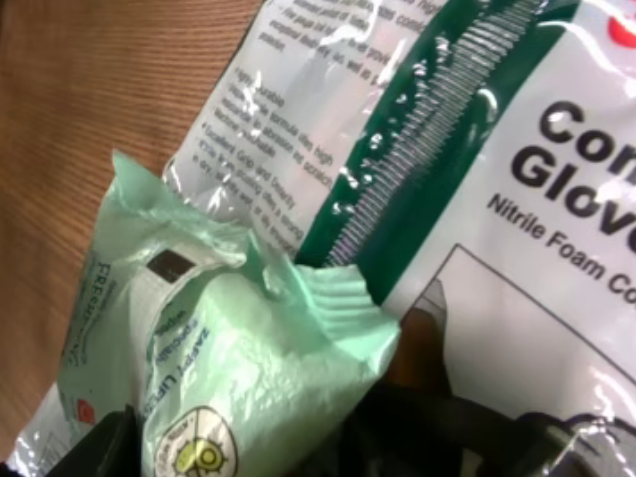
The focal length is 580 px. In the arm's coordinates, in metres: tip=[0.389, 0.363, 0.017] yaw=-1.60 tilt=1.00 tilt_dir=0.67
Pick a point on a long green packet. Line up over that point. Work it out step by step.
Long green packet: pixel (229, 338)
Going straight down, the gripper lands at: (235, 440)
Gap right in the image ≈ 0.010 m
Gap up in the image ≈ 0.014 m
Image right, in the arm's axes = (cos(yaw), sin(yaw)) = (cos(-1.60), sin(-1.60)) = (-0.029, -1.000)
Image up, in the arm's axes = (-sin(yaw), cos(yaw)) = (1.000, -0.029)
Move = gap right · image right + gap up · image up = 0.010 · (-0.029, -1.000) + 0.014 · (1.000, -0.029) = (0.014, -0.010) m
Goal = tip + move = (0.389, 0.363) + (0.014, -0.010) = (0.403, 0.353) m
Length of the move = √(0.014² + (-0.010)²) = 0.017 m
Already lined up (within 0.02 m)? 0.017 < 0.02, so yes
